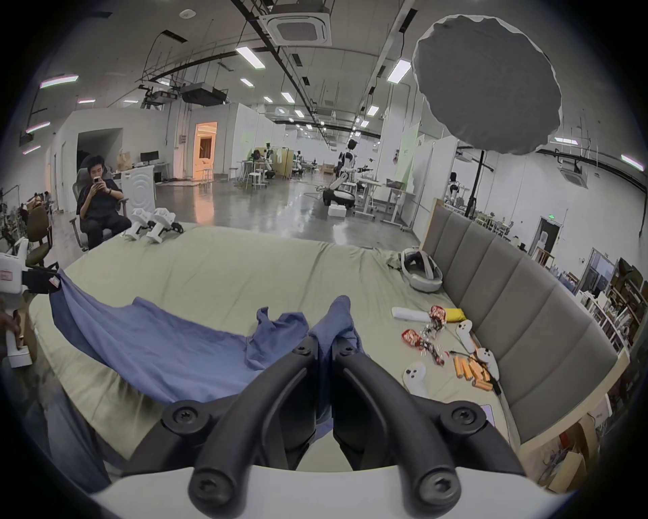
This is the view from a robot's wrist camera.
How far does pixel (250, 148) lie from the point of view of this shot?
Around 6.22 m.
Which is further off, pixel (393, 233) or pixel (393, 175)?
Pixel (393, 175) is further away.
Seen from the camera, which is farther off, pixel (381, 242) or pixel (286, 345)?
Probably pixel (381, 242).
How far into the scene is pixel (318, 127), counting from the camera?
About 6.00 m.
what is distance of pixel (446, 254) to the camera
0.82 m, roughly.
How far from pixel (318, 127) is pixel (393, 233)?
Straight line: 5.40 m.
